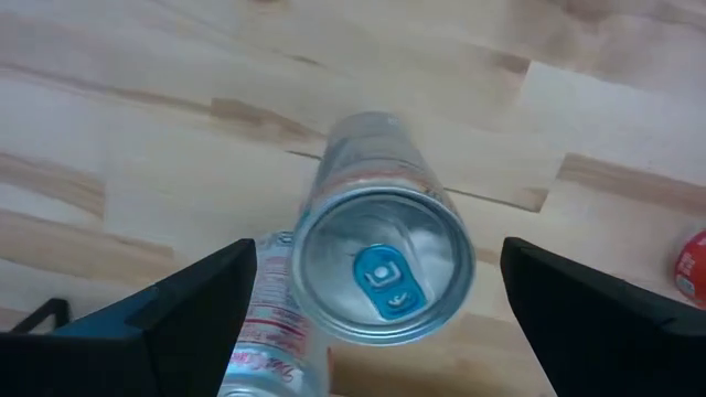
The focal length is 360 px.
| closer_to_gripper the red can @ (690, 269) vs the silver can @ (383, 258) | The silver can. |
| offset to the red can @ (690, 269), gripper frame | Right by 21.4 cm, down by 6.9 cm and forward by 10.6 cm. |
